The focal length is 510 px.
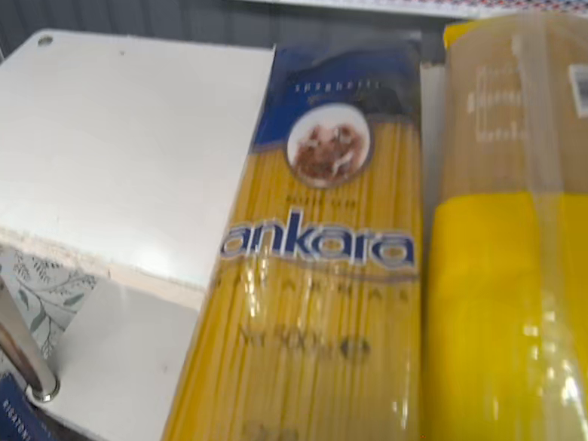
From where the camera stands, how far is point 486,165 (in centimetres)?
25.1

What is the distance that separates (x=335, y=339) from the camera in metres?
0.19

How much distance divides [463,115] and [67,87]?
0.25 m

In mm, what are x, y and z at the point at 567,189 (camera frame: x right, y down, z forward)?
(100, -11, 234)

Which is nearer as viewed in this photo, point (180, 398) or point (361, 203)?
point (180, 398)

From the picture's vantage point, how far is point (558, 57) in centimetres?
29.3

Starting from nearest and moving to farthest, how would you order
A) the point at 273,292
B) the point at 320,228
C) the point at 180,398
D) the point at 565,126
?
the point at 180,398 → the point at 273,292 → the point at 320,228 → the point at 565,126

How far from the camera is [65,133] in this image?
1.003 ft

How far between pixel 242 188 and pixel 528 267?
0.11 metres

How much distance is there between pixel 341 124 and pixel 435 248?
7.1 cm

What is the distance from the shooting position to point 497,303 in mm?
199

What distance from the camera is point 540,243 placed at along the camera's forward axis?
0.21 m

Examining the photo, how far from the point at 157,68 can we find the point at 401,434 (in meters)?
0.28

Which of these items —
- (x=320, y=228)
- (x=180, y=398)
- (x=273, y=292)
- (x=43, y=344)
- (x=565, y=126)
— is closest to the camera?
(x=180, y=398)

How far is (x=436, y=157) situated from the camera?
0.29 m

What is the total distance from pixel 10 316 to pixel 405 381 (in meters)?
0.36

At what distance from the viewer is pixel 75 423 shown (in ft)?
1.51

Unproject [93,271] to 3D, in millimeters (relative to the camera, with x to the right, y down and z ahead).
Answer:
(-104, 25, 247)

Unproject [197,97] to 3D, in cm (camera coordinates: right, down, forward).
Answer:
(-6.5, -7.6, 33.0)

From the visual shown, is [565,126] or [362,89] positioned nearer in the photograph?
[565,126]

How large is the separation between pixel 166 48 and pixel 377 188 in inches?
8.67

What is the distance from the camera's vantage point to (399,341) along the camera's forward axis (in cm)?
18.8
